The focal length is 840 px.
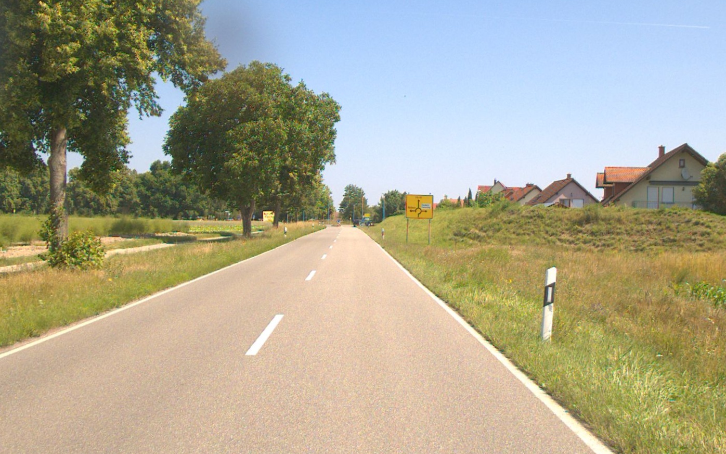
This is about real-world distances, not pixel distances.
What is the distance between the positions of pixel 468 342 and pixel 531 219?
44.7m

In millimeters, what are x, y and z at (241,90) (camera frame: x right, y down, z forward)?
(-7994, -8513, 55084)

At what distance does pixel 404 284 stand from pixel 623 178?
57447 mm

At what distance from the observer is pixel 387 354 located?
9.63 metres

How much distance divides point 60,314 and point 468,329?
6.08 meters

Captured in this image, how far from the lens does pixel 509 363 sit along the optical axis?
925 centimetres

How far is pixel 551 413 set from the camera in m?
6.90

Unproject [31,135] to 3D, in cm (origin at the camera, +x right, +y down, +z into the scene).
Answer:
(-795, -209, 2028)

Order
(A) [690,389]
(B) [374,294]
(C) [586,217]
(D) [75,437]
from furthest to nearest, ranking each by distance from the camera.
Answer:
(C) [586,217]
(B) [374,294]
(A) [690,389]
(D) [75,437]

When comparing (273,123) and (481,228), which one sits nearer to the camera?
(273,123)

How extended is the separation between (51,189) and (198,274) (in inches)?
168

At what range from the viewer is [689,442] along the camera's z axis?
218 inches

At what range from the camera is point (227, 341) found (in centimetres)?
1053

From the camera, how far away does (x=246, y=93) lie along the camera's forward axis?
2179 inches

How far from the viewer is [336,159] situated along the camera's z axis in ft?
209

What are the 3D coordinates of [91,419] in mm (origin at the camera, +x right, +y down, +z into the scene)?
(-2081, 1400, 6484)

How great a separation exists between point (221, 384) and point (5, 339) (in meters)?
3.92

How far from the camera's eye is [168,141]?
5882 cm

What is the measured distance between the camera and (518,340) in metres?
10.0

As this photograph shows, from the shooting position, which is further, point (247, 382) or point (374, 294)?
point (374, 294)

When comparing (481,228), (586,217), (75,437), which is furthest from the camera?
(481,228)

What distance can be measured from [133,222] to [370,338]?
183 ft

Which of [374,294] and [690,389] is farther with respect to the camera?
[374,294]
